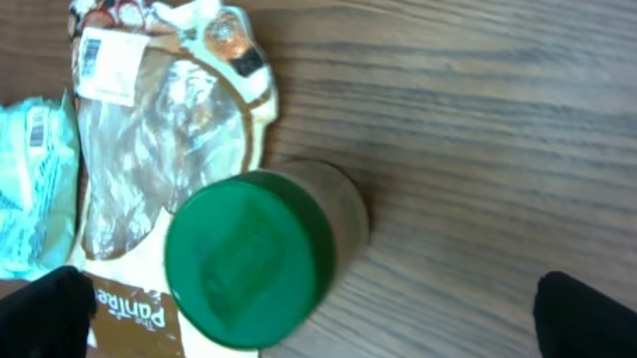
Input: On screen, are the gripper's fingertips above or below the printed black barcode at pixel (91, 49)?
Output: below
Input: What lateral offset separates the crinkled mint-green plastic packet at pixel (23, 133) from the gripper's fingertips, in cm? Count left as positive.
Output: 19.5
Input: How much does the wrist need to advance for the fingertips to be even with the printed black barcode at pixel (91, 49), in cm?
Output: 18.1
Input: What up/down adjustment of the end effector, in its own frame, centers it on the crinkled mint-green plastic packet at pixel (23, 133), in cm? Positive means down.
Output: 5.4
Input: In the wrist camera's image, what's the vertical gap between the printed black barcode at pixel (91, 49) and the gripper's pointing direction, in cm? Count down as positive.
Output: -0.4
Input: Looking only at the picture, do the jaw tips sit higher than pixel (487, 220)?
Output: no
